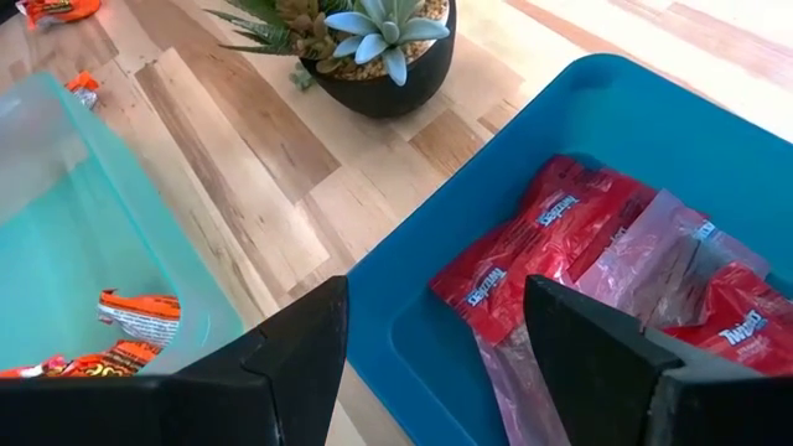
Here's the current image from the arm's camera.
Question: how far till the fingertips are even with the translucent teal bin located at 92,236
A) 18.2 cm
B) 39.4 cm
C) 85.6 cm
D) 8.4 cm
Answer: A

Question: how far till the fingertips are even with the blue bin located at 612,115
A) 6.2 cm
B) 11.7 cm
Answer: B

Question: Is the translucent teal bin located at 92,236 on the gripper's right or left side?
A) right
B) left
Answer: B

Question: I need to point straight at the blue bin located at 612,115. How much left/right, how much up/down?
A) 9.6 cm right, then 3.5 cm down
B) 9.6 cm left, then 3.5 cm up
C) 9.6 cm right, then 3.5 cm up
D) 9.6 cm left, then 3.5 cm down
Answer: C

